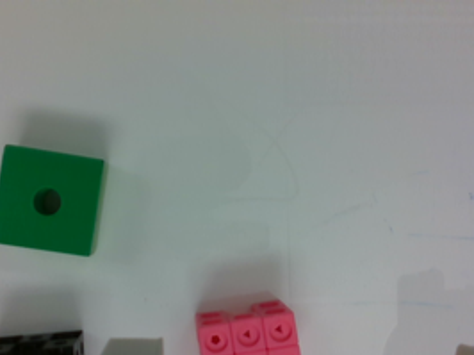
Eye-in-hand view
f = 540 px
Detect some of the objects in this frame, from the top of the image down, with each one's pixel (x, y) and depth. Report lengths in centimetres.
pink cube block: [246, 329]; 32.2 cm
pink cube block: [280, 329]; 32.3 cm

